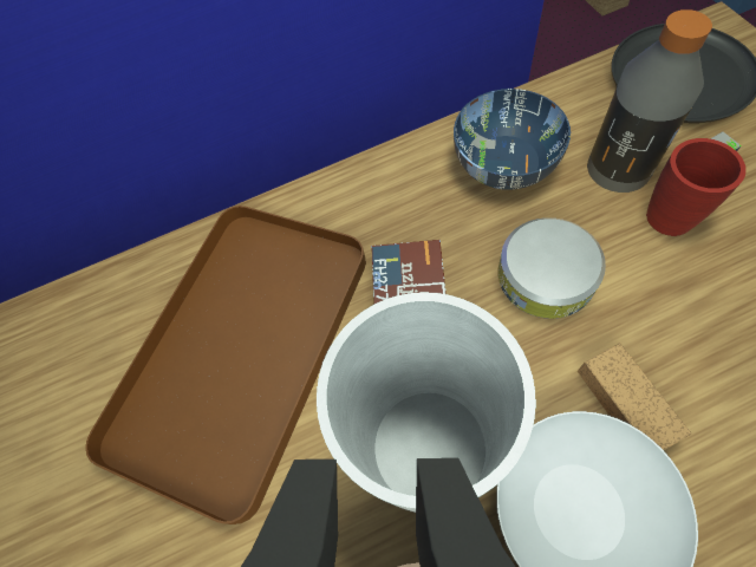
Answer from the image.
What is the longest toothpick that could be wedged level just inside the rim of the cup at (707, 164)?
4.7 cm.

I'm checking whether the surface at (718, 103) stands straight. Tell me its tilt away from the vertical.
90°.

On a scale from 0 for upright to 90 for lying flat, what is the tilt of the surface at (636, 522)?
43°.

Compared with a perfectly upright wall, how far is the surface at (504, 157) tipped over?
90°.

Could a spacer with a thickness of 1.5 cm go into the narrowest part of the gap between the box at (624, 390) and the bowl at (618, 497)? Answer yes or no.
No.

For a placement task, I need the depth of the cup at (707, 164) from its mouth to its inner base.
7.1 cm.

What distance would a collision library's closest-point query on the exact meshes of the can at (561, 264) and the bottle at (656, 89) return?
7.2 cm.

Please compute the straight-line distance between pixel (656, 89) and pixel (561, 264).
14.9 cm.

